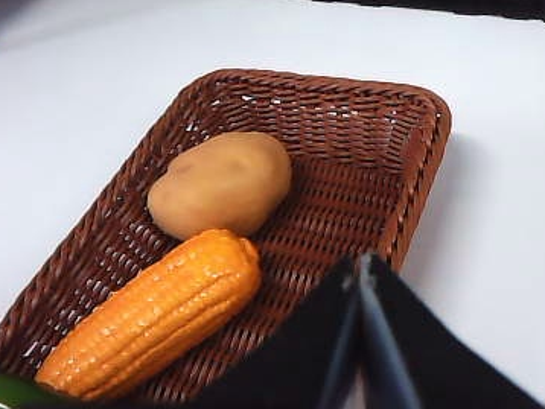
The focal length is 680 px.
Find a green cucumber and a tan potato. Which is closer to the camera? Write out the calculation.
Green cucumber: at (0, 394), depth: about 32.5 cm
Tan potato: at (223, 183), depth: about 40.1 cm
Depths: 32.5 < 40.1
Answer: green cucumber
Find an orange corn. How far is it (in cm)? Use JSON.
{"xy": [152, 313], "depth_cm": 35.9}
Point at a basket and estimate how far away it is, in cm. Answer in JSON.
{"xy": [364, 136], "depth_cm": 46.8}
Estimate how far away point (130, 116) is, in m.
0.578
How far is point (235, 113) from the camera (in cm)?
49.5
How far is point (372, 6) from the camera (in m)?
0.649
